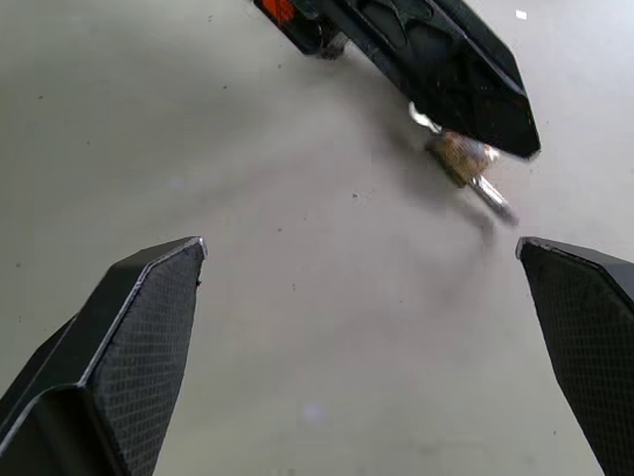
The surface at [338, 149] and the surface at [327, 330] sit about 7.4 cm from each other.
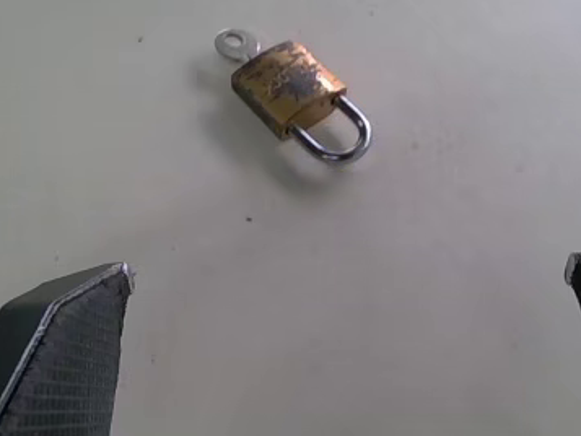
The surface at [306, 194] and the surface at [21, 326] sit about 11.3 cm from each other.
